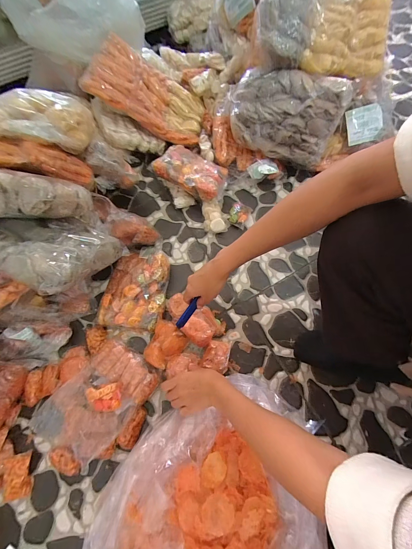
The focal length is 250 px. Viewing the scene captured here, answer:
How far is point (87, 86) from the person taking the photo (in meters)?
0.636

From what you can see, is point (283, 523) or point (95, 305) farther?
point (95, 305)

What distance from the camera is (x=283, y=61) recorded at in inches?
22.28

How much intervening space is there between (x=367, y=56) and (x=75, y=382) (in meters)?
0.998

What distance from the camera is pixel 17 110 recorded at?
0.437m

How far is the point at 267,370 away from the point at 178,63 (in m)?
0.910

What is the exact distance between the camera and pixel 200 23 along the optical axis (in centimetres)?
86.0

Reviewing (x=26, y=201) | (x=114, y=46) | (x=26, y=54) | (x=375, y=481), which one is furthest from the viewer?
(x=26, y=54)

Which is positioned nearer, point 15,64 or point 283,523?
point 283,523

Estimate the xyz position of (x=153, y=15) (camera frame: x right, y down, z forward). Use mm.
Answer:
(-179, -890, 851)

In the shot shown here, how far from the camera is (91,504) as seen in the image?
0.464 m

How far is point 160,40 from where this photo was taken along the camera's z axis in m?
0.935

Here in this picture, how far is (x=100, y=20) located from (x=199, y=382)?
2.818 ft

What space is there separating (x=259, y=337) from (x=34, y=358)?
1.640ft

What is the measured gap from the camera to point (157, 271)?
1.957 feet

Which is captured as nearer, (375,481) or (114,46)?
(375,481)

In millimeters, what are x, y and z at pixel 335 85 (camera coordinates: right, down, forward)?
(295, -432, 566)

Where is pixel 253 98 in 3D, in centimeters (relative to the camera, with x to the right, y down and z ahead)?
(11.8, -43.8, 61.7)

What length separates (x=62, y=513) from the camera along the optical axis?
46.0 centimetres

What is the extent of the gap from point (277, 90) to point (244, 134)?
4.61 inches

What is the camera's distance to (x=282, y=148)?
0.659 m

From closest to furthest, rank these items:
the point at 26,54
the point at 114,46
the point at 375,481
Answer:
the point at 375,481 → the point at 114,46 → the point at 26,54

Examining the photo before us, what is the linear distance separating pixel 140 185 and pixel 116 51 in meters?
0.333
